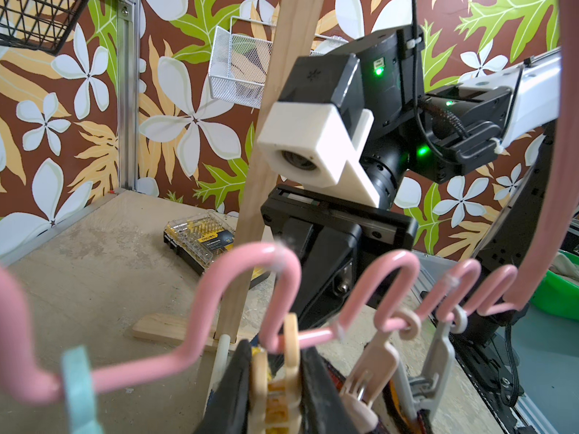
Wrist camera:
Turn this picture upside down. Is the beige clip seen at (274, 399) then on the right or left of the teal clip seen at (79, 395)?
left
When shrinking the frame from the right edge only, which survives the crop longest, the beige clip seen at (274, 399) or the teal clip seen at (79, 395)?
the teal clip
